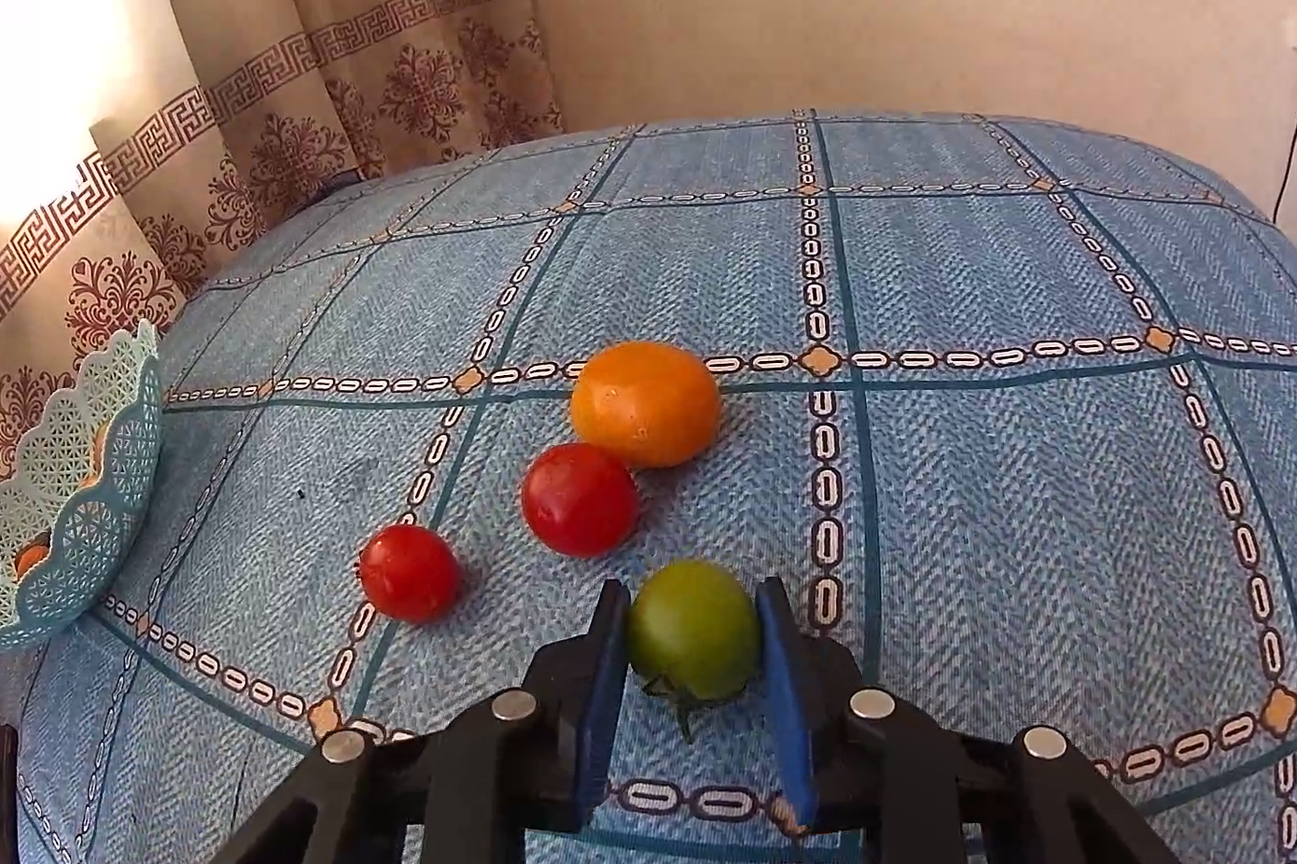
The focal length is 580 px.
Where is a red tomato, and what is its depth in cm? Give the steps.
Pixel: (581, 501)
Opposite edges: (553, 448), (605, 552)
Apparent span = √((605 - 553)² + (552 - 448)²) = 116 px
Physical span ≈ 2.8 cm
Distance from the camera = focal length · physical span / apparent span = 580 · 2.8 / 116 = 14.0 cm
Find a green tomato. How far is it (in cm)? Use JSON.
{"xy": [695, 627], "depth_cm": 10.5}
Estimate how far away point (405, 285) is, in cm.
25.4
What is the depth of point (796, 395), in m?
0.172
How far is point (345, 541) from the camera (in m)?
0.163
